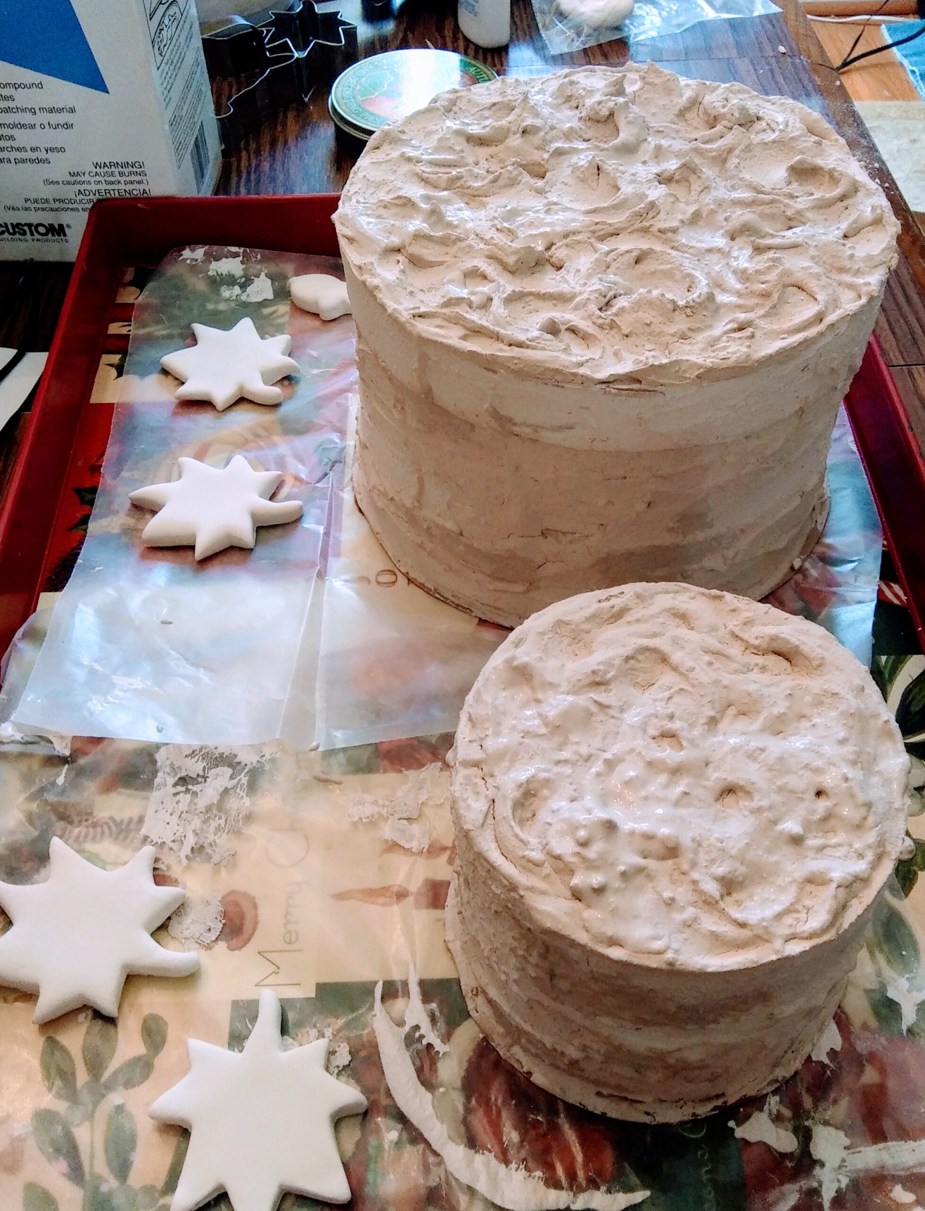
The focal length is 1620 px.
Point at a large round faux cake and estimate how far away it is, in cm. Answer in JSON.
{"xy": [606, 331], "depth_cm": 60.4}
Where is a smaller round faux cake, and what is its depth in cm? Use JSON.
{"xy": [668, 846], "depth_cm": 51.6}
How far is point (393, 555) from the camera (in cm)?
70.3
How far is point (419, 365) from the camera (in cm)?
60.9
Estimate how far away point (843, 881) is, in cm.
50.7
